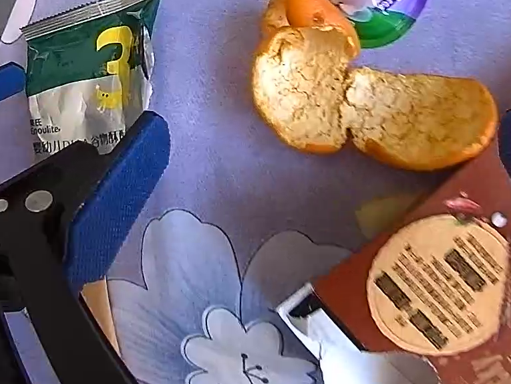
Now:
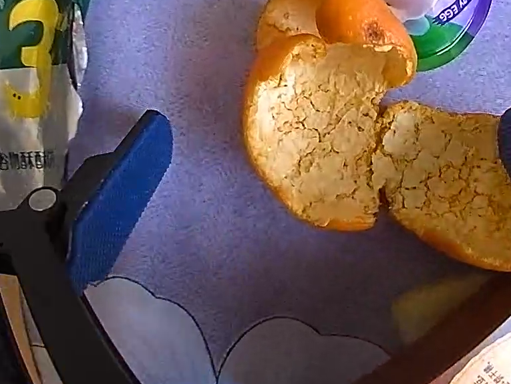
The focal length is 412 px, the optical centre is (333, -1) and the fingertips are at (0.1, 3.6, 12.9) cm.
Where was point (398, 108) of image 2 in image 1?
[356, 72]
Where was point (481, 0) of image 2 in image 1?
out of view
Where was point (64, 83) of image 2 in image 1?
[139, 78]
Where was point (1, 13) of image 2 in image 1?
[89, 40]
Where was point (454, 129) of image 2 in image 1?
[400, 86]
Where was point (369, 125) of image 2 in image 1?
[338, 86]
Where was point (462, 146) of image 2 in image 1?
[408, 98]
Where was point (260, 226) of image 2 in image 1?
[272, 162]
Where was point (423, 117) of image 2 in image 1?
[376, 78]
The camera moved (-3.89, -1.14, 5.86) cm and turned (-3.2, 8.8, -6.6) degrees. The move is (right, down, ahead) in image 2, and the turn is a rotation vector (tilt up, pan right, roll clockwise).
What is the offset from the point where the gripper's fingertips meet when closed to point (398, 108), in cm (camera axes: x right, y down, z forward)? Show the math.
Same point in image 1: (356, 72)
Lens distortion: small
With the camera's turn undone = (356, 72) rotated by (3.2, -8.8, 6.6) degrees = (286, 47)
Disparity in x = 286 - 398 = -112 px
Pixels from centre = 286 - 333 = -47 px
Depth = (focal length × move right - pixels from centre × move ahead) / disparity = (412 × (-3.89) - (-47) × 5.86) / (-112) = (-1602.68 - (-275.42)) / (-112) = -1327.26 / (-112) = 11.9 cm
Right of the camera = (x - centre x) × depth / focal length = (398 - 333) × 11.9 / 412 = 1.9 cm
Down from the camera = (y - centre y) × depth / focal length = (108 - (-1)) × 11.9 / 412 = 3.1 cm
Offset = (right, down, depth) - fingertips = (1.9, 3.1, 11.9) - (0.1, 3.6, 12.9) = (1.8, -0.5, -1.0) cm
Between the fingers? yes
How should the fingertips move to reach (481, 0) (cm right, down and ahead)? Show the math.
Same point in image 1: out of view, so can't triangulate
Depth ≈ 12.8 cm
Right of the camera ≈ 4.8 cm
Down from the camera ≈ 0.0 cm
Offset = (right, down, depth) - fingertips = (4.8, 0.0, 12.8) - (0.1, 3.6, 12.9) = (4.7, -3.6, -0.1) cm
Between the fingers? no
